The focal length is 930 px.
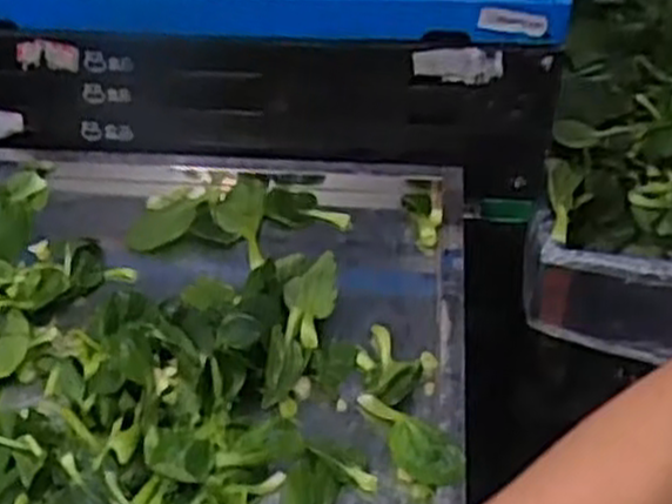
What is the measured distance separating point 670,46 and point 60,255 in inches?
22.83

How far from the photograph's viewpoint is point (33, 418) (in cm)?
63.4

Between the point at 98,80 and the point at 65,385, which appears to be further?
the point at 98,80

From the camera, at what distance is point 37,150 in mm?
864

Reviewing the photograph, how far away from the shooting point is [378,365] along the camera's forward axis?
2.297 feet

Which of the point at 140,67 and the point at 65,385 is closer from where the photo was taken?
the point at 65,385

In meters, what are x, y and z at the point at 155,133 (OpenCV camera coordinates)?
(-0.167, -0.109, 0.850)

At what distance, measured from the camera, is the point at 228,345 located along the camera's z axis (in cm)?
66.2

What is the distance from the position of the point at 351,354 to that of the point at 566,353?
23.8cm

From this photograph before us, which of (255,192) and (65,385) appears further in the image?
(255,192)

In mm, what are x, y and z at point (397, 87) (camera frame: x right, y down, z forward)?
(50, -137, 787)

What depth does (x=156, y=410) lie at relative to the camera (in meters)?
0.65

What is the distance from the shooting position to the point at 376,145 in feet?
2.75

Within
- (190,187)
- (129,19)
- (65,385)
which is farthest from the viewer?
(190,187)

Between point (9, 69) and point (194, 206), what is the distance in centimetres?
20.7

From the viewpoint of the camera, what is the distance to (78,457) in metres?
0.62

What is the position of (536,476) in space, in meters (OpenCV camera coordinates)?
(0.083, 0.093, 0.396)

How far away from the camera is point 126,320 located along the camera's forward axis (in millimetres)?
729

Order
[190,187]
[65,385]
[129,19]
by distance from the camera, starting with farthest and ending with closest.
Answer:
1. [190,187]
2. [129,19]
3. [65,385]

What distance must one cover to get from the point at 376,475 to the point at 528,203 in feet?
1.07

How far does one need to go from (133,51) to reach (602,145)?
0.43 meters

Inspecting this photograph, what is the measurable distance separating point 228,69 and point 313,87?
0.241ft

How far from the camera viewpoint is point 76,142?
2.835 feet
